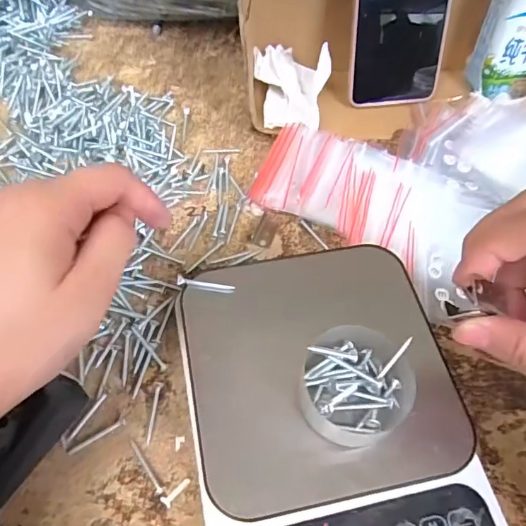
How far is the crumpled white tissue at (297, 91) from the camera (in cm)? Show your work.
Edge pixels: (280, 44), (280, 128)
True size: about 7.1 cm
Size in pixels = 128 - 44 = 84 px
Focal length: about 480 px
Depth = focal length * true size / size in pixels = 480 * 7.1 / 84 = 40.6 cm
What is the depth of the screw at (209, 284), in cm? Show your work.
Edge pixels: (176, 279), (232, 291)
True size: about 3.4 cm
Size in pixels = sqrt((232 - 176)^2 + (291 - 279)^2) = 57 px
Depth = focal length * true size / size in pixels = 480 * 3.4 / 57 = 28.6 cm
